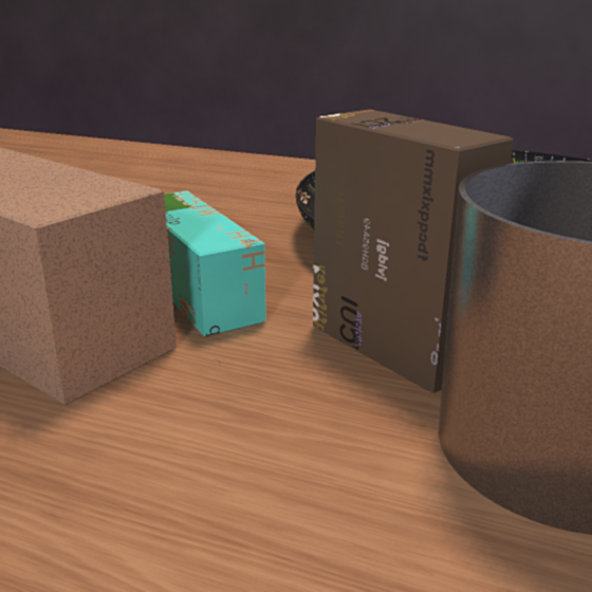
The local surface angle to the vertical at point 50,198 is 90°.
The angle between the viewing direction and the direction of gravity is 65°.
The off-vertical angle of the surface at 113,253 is 0°.
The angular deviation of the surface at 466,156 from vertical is 0°.
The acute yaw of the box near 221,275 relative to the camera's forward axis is 29°.
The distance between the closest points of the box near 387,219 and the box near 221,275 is 2.1 cm.
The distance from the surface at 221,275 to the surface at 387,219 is 7.4 cm.
